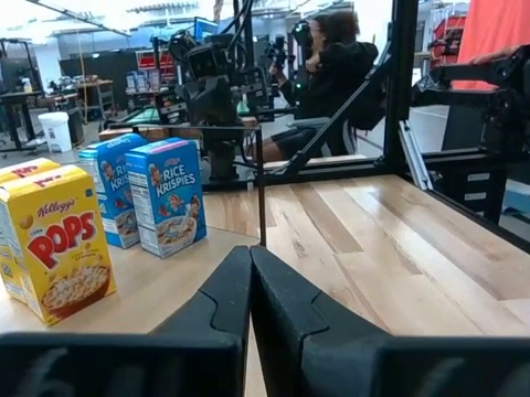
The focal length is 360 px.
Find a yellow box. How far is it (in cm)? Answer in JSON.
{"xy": [46, 202], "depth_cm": 29.8}
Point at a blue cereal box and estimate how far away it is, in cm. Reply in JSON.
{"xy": [162, 163], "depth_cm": 38.8}
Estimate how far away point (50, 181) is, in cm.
30.5
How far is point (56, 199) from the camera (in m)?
0.30
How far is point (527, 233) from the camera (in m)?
2.09
